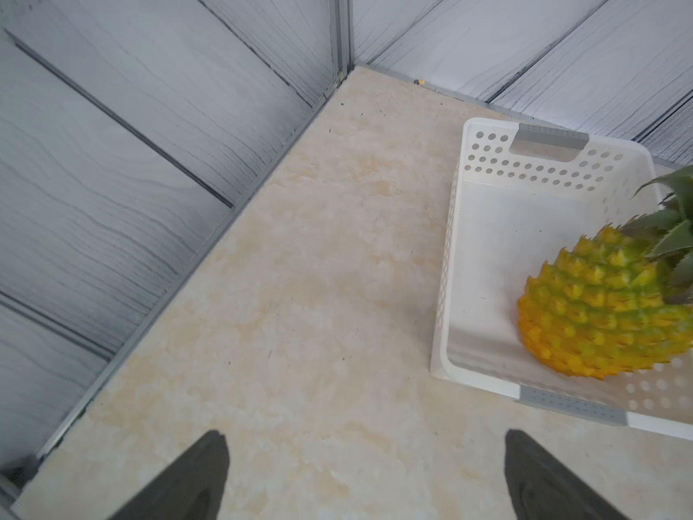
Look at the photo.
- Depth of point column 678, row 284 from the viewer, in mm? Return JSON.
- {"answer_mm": 182}
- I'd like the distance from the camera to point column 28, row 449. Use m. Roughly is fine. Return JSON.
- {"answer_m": 0.31}
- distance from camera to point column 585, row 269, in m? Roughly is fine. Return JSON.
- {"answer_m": 0.22}
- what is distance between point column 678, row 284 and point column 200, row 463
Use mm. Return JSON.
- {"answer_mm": 280}
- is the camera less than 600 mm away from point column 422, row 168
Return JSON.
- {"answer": true}
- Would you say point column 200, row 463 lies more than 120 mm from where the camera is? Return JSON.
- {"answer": false}
